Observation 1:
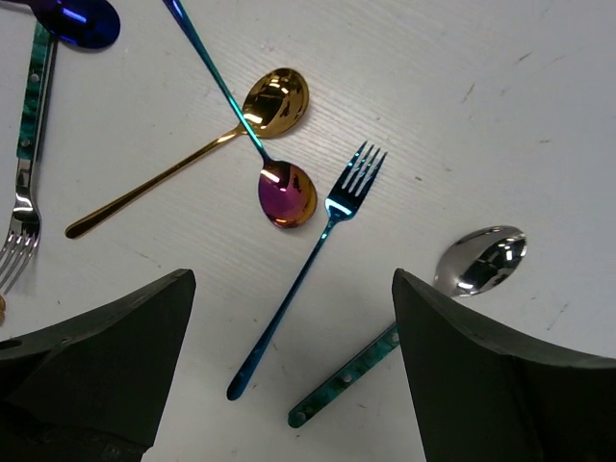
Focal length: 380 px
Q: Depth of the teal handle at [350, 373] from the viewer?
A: About 273 mm.
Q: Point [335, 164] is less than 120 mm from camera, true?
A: No.
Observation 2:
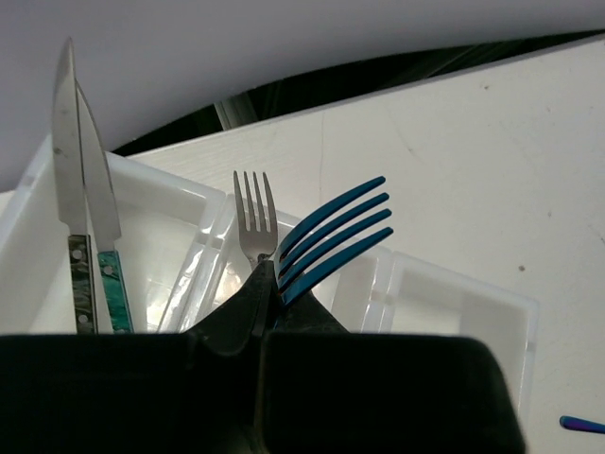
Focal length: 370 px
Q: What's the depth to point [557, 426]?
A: About 333 mm.
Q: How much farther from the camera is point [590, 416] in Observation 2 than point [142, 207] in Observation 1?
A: 61 mm.
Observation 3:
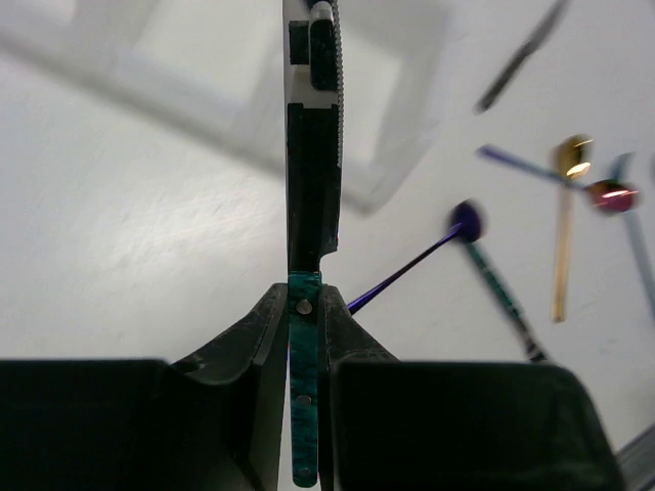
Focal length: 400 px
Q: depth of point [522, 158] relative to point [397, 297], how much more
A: About 66 mm.
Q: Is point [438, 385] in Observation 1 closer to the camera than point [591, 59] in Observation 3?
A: Yes.
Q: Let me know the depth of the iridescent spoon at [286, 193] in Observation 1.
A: About 250 mm.
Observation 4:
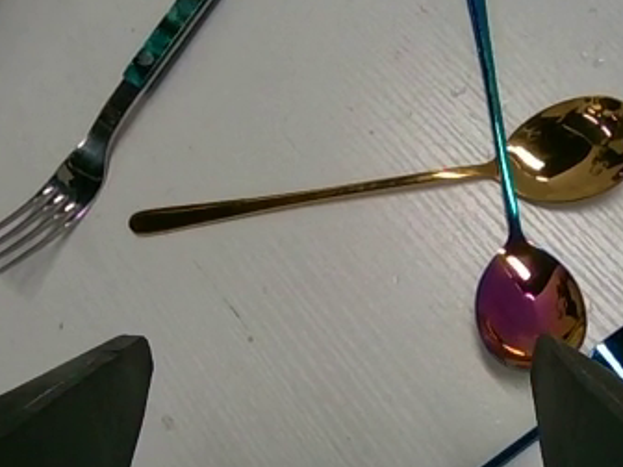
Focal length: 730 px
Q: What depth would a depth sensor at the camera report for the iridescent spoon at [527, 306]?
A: About 249 mm.
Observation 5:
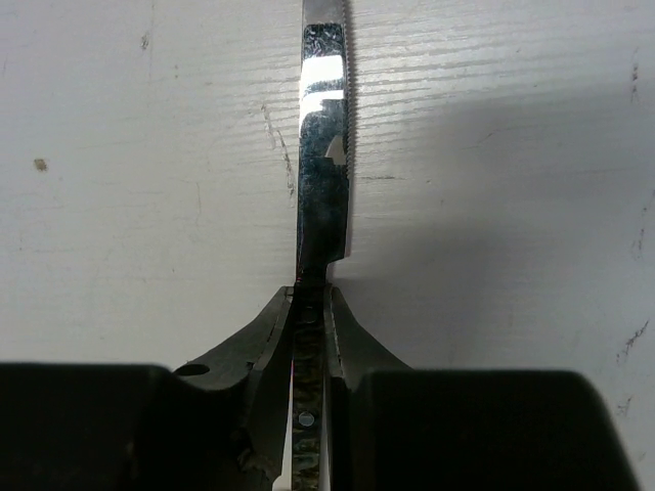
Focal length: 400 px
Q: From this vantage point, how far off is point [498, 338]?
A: About 140 mm.
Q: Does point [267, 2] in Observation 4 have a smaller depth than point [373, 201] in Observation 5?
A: No.
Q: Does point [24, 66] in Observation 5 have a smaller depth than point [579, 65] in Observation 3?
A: Yes.
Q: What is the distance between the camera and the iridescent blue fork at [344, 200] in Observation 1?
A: About 272 mm.
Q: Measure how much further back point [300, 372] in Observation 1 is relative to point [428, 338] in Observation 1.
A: About 177 mm.
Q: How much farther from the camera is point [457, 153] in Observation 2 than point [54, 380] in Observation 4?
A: 270 mm.
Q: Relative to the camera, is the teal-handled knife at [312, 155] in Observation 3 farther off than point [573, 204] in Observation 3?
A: No.
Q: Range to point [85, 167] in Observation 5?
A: About 163 mm.
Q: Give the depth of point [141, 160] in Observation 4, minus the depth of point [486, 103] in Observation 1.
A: 64 mm.
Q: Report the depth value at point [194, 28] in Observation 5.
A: About 136 mm.
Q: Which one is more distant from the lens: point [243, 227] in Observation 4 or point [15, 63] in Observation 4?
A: Point [15, 63] in Observation 4.
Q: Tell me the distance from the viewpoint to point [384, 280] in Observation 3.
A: About 350 mm.
